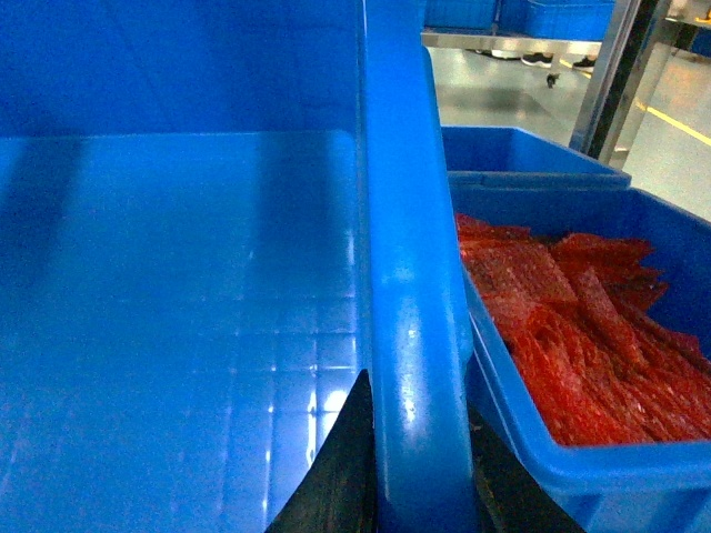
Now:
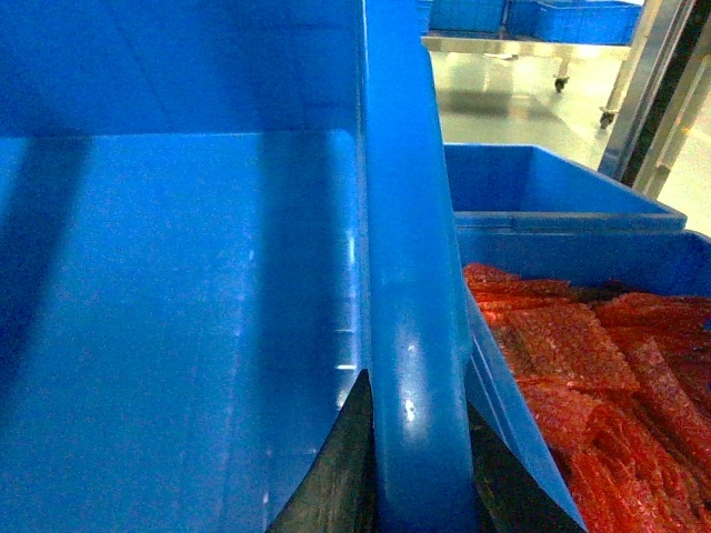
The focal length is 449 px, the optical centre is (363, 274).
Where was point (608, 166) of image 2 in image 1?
[576, 142]
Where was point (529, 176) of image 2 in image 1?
[509, 151]
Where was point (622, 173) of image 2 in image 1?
[588, 148]
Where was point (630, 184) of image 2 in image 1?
[595, 157]
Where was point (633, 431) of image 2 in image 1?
[566, 326]
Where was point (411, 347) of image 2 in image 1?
moved
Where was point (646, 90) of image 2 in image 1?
[606, 73]
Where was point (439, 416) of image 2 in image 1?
on the gripper
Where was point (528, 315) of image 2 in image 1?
[493, 252]
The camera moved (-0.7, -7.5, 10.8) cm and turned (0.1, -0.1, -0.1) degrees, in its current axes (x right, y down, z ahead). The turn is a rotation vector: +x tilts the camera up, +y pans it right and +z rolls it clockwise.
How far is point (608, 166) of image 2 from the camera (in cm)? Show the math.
Match in image 1: (576, 142)
Lens distortion: small
Corrected for the turn = (576, 142) rotated by (-0.1, 0.1, 0.1) degrees = (577, 143)
Shift in x = 577 − 608 = -31 px
Pixels from centre = 577 − 363 = 214 px
Depth = (focal length × move right − pixels from centre × move ahead) ÷ shift = (449 × (-0.7) − 214 × 10.8) ÷ (-31) = (-314.3 − 2311.2) ÷ (-31) = -2625.5 ÷ (-31) = 84.7 cm
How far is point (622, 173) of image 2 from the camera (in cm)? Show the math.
Match in image 1: (588, 148)
Lens distortion: small
Corrected for the turn = (588, 148) rotated by (-0.1, 0.1, 0.1) degrees = (589, 149)
Shift in x = 589 − 622 = -33 px
Pixels from centre = 589 − 363 = 226 px
Depth = (focal length × move right − pixels from centre × move ahead) ÷ shift = (449 × (-0.7) − 226 × 10.8) ÷ (-33) = (-314.3 − 2440.8) ÷ (-33) = -2755.1 ÷ (-33) = 83.5 cm
